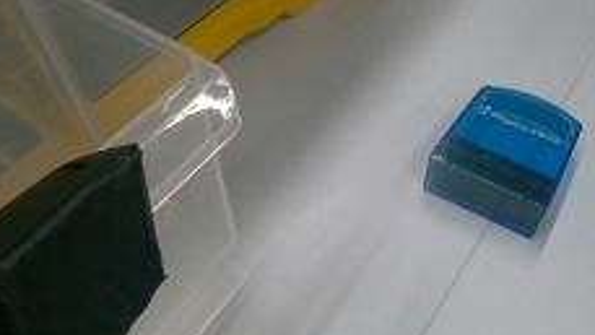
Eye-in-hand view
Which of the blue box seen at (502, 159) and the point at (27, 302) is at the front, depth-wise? the point at (27, 302)
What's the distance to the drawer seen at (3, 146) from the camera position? approx. 8.6 in
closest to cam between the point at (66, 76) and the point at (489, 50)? the point at (66, 76)
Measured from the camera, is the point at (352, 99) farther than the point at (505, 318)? yes
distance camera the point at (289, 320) approx. 8.1 in
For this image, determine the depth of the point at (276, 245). approx. 8.9 in
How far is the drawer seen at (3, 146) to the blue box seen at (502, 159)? approx. 7.4 in
